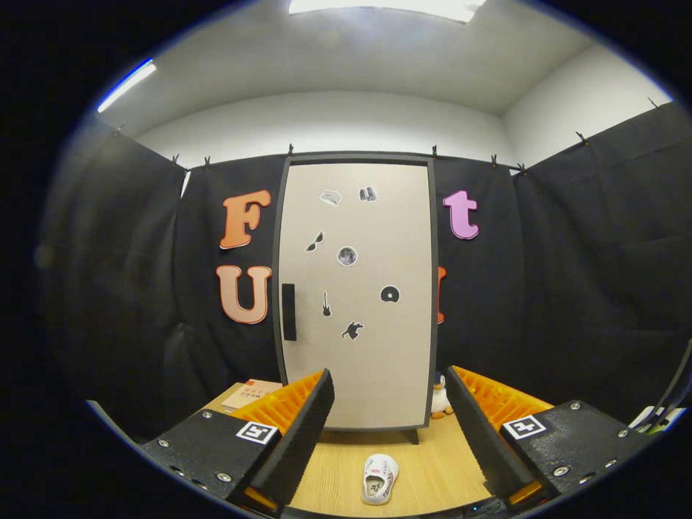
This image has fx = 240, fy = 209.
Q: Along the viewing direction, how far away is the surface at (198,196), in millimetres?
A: 1172 mm
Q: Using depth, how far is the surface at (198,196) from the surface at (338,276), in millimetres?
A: 1162 mm
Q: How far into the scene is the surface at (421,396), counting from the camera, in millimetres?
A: 486 mm
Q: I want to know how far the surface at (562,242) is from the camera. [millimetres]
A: 812 mm
